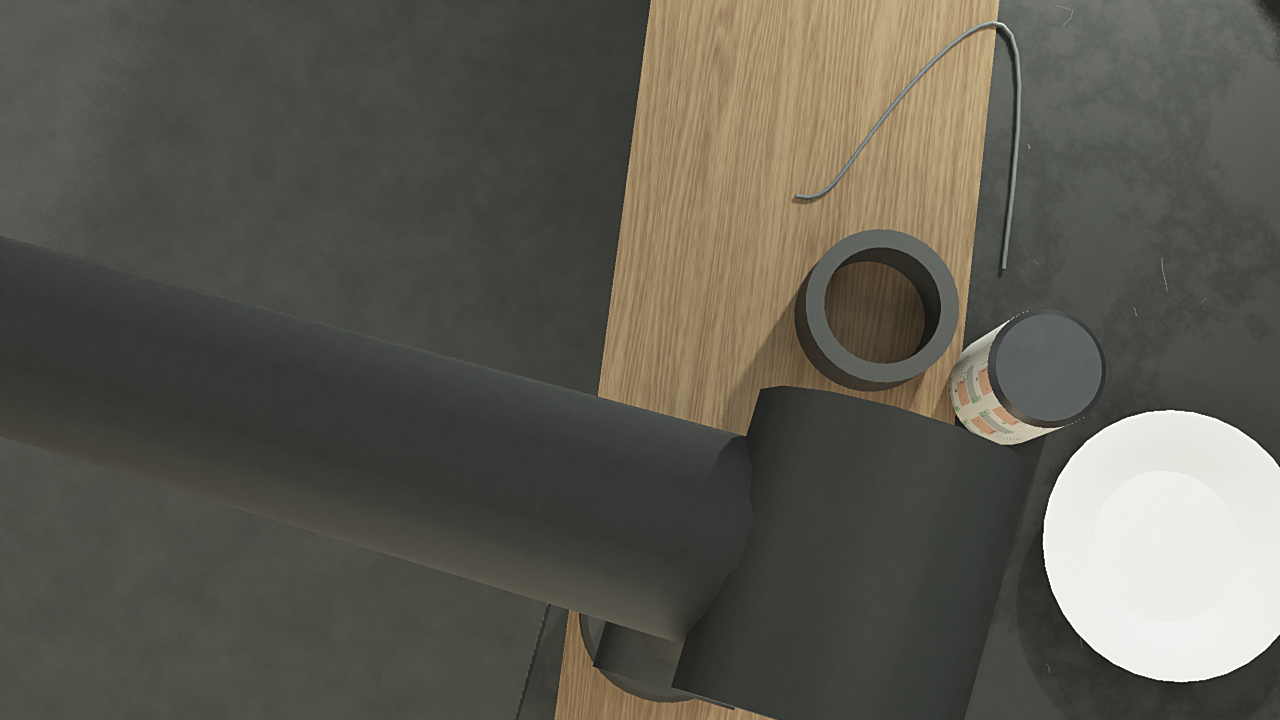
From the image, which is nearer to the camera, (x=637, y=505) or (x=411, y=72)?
(x=637, y=505)

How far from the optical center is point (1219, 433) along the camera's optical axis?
4.233 ft

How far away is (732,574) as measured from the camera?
21.70 inches

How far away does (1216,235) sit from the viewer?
4.364 ft

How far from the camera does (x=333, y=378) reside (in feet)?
1.96

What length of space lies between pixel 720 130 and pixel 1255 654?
490 millimetres

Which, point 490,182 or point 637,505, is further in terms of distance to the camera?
point 490,182

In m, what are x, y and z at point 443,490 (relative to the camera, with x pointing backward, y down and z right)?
(-0.578, 0.039, -0.058)

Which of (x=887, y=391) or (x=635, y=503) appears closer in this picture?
(x=635, y=503)

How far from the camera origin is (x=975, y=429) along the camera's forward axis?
50.37 inches

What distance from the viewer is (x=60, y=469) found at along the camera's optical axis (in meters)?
2.05

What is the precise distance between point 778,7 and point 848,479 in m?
0.84

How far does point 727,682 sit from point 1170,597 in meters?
0.82

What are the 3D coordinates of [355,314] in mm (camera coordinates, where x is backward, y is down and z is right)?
(-2099, -49, -305)

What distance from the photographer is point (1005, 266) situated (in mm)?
1312

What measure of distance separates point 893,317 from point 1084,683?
0.887 feet

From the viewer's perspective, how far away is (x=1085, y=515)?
4.226ft
